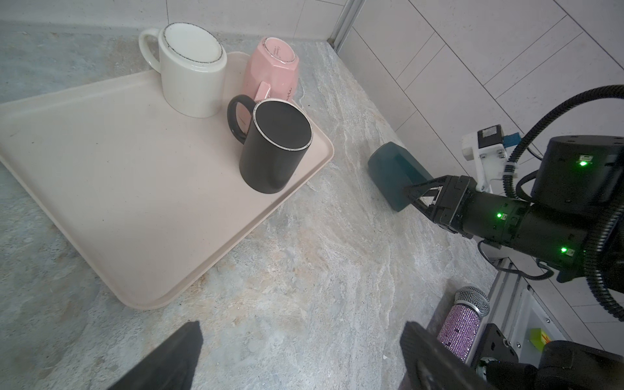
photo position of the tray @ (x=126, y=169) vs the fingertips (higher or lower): Higher
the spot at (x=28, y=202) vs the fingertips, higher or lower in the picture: Higher
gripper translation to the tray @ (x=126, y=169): 213 millimeters left; 5 millimeters up; 191 millimeters forward
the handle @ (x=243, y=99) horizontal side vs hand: Left
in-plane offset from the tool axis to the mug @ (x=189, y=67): 141 millimeters left; 109 millimeters up
